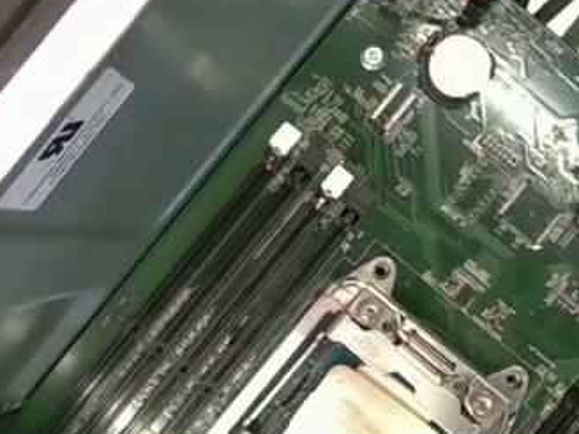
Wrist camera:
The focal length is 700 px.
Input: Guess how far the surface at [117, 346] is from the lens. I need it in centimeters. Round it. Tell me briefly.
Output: The z-distance from the camera to the surface at [117, 346] is 23 centimeters.
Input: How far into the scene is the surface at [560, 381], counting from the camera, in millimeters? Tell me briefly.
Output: The surface at [560, 381] lies at roughly 224 millimeters from the camera.
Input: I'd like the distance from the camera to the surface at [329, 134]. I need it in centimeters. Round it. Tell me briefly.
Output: The range from the camera to the surface at [329, 134] is 23 centimeters.
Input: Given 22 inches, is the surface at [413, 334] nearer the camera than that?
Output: Yes
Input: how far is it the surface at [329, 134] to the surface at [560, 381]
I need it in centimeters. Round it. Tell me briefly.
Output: Going straight from the surface at [329, 134] to the surface at [560, 381] covers 11 centimeters.
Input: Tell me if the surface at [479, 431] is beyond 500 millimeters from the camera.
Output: No
